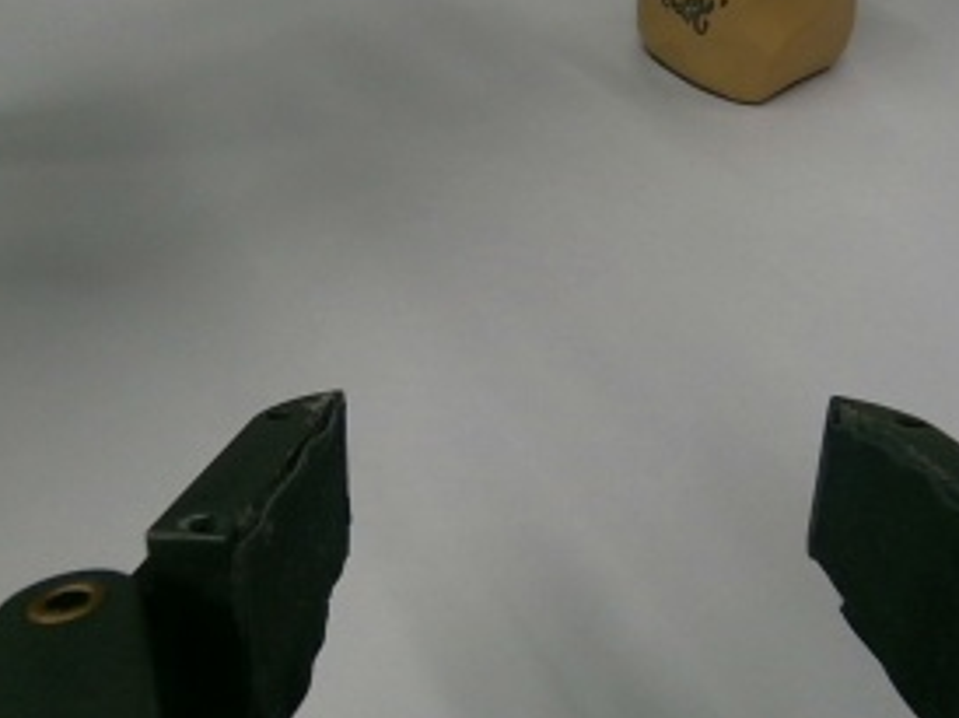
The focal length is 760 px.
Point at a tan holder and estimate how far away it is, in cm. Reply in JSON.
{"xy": [747, 22], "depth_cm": 27.0}
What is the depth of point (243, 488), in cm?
7.7
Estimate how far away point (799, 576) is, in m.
0.179
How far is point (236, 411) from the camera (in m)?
0.231
